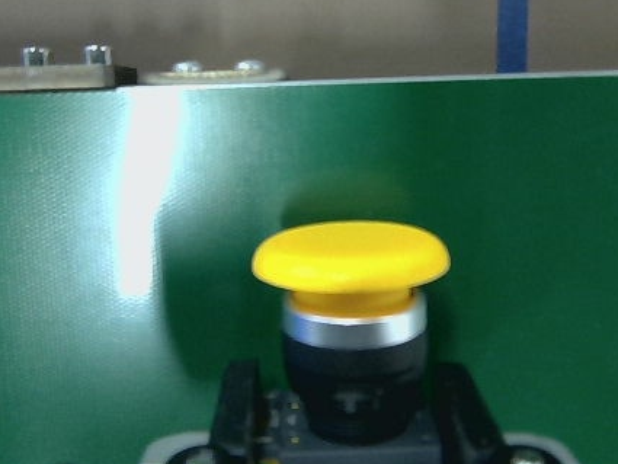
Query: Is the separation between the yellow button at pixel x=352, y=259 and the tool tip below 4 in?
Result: Yes.
